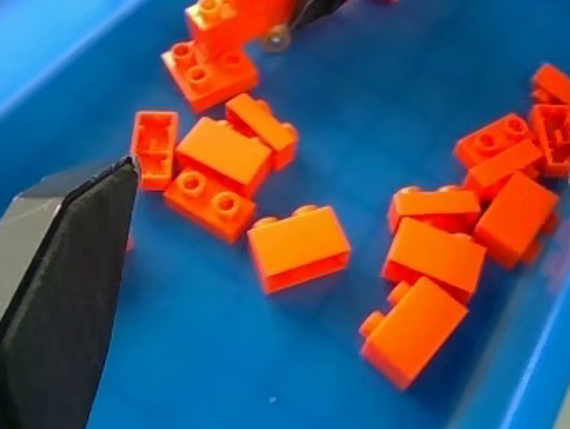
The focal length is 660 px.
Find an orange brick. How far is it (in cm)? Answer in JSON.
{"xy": [302, 247], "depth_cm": 21.3}
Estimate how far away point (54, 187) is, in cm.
8.1
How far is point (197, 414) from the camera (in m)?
0.196
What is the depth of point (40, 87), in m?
0.261
